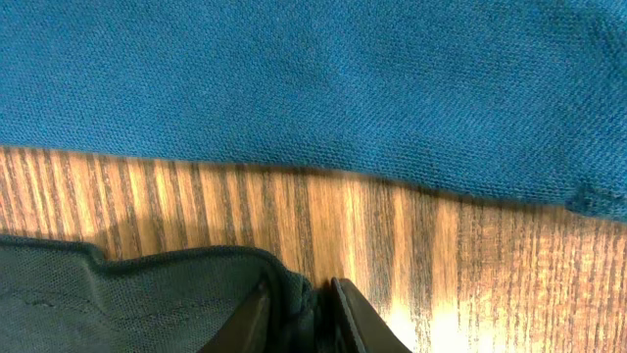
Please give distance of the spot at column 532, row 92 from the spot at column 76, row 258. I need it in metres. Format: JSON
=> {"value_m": 0.140}
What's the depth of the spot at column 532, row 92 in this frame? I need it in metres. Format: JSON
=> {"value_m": 0.080}
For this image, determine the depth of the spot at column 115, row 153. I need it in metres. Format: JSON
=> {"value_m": 0.094}
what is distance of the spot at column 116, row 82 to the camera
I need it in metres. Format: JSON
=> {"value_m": 0.091}
